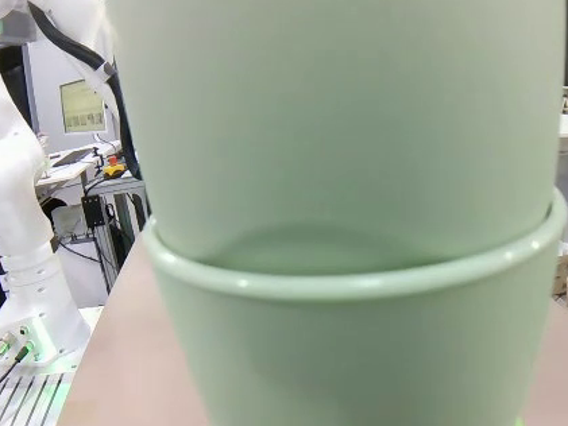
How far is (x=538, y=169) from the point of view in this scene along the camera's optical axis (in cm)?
6.6

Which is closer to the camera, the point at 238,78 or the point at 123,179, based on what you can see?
the point at 238,78

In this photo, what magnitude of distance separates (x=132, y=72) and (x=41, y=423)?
29.71 inches

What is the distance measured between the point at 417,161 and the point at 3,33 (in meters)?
6.410

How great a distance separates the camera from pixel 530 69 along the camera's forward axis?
0.060 metres

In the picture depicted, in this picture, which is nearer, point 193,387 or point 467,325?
point 467,325

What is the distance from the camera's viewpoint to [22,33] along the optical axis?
16.395 ft

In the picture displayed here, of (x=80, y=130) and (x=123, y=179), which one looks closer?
(x=123, y=179)

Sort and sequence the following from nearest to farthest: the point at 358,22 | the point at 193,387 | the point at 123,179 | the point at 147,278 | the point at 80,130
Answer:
1. the point at 358,22
2. the point at 193,387
3. the point at 147,278
4. the point at 123,179
5. the point at 80,130

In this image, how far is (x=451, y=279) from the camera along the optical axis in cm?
6.2

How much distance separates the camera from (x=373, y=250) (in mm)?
64

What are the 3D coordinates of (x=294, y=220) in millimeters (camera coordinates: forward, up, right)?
(64, -1, 1)

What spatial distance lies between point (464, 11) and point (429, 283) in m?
0.036

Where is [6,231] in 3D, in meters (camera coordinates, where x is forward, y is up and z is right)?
(0.725, -0.020, -0.469)

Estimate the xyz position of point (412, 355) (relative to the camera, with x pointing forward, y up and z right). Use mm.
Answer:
(66, -20, 18)

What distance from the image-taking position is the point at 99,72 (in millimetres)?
736

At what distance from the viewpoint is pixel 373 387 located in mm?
69

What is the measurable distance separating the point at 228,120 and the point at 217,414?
5.7cm

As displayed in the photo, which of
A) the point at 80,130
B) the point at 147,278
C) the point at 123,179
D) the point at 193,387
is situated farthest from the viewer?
the point at 80,130

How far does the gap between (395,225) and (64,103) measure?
11.924 feet

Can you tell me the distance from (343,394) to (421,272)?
2.3 cm

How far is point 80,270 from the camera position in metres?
2.363

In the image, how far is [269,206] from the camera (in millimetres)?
65
